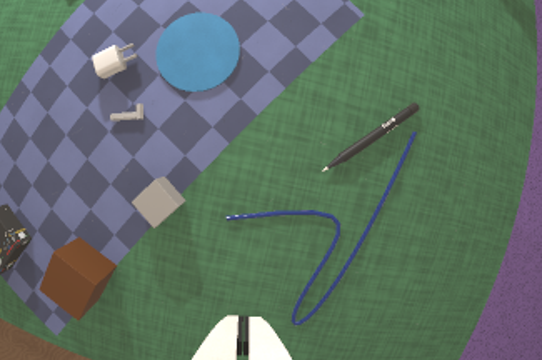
Input: What side-to-side motion aligns the claw with the cube located at (x=77, y=277)?
Output: Left by 167 mm
Input: How far is the cube located at (x=159, y=200) in front of your fingers, counting only the gripper's forward direction?
Output: About 148 mm
Input: Determine which is closer to the fingertips between the box located at (x=2, y=239) and the pen.
Output: The pen
